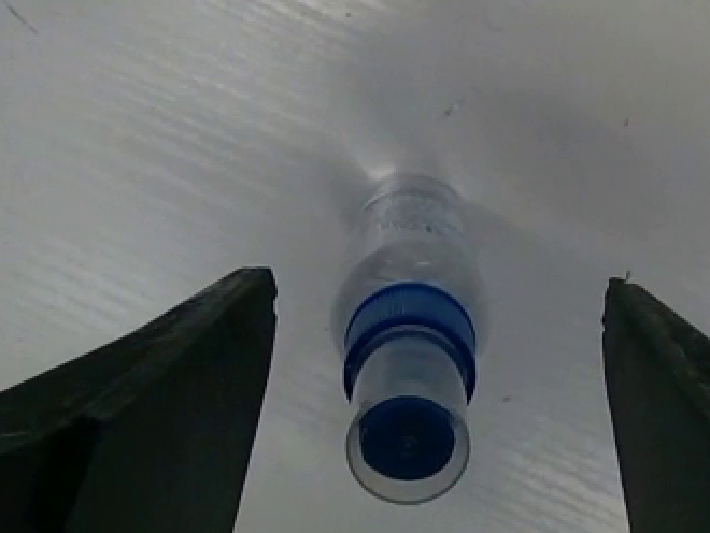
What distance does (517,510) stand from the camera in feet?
0.857

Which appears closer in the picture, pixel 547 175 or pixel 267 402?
pixel 547 175

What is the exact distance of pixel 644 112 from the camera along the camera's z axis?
0.226 meters

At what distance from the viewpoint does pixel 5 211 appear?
9.64 inches

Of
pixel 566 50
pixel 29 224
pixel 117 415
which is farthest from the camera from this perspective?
pixel 29 224

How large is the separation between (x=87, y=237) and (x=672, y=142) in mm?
166

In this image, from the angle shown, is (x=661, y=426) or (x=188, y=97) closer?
(x=661, y=426)

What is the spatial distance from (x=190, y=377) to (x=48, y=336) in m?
0.158

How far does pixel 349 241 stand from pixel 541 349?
64mm

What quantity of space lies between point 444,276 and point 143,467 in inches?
2.78

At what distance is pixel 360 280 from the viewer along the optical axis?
0.512ft

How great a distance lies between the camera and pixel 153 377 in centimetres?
10.0

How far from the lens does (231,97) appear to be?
0.232 m

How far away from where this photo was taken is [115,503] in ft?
0.296

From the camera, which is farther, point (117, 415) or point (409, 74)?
point (409, 74)

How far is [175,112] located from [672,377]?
0.568ft

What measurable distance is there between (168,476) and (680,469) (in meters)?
0.059

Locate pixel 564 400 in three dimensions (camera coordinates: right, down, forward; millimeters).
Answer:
(63, 40, 251)

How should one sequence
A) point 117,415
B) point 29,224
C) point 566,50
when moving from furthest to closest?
point 29,224
point 566,50
point 117,415

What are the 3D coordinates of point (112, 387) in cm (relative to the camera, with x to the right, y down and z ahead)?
(-2.6, 1.3, 9.7)

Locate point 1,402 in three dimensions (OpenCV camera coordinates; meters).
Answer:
(-0.037, 0.014, 0.095)

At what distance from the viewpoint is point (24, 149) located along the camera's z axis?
0.786 feet

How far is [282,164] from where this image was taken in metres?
0.237
